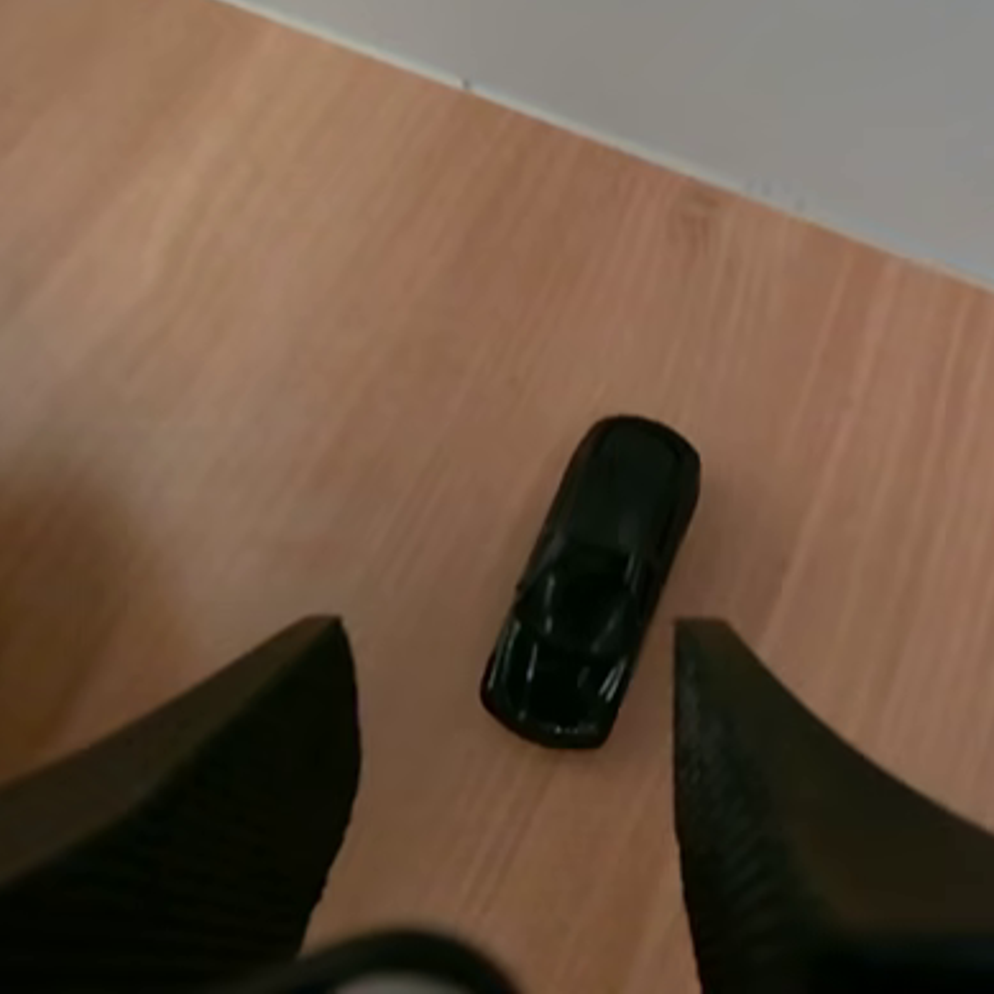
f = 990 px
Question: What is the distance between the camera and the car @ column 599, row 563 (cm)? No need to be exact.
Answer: roughly 19 centimetres

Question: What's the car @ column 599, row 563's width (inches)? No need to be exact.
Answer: roughly 1 inch

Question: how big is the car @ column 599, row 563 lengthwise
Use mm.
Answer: roughly 67 millimetres

